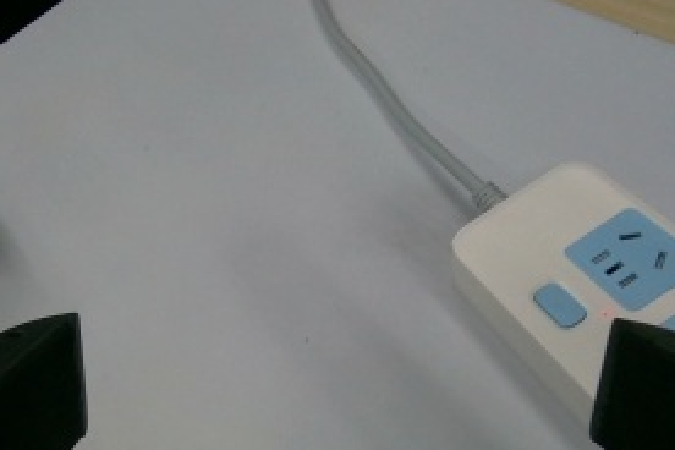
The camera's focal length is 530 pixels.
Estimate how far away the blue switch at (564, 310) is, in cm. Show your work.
Real size ≈ 1.9 cm
Edges: (540, 286), (578, 324)
Size in the image = sqrt((578 - 540)^2 + (324 - 286)^2) = 54 px
Distance from the camera = focal length * real size / size in the image = 530 * 1.9 / 54 = 18.6 cm
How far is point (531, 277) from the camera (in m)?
0.205
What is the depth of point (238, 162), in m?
0.316
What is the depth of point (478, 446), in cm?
20.7
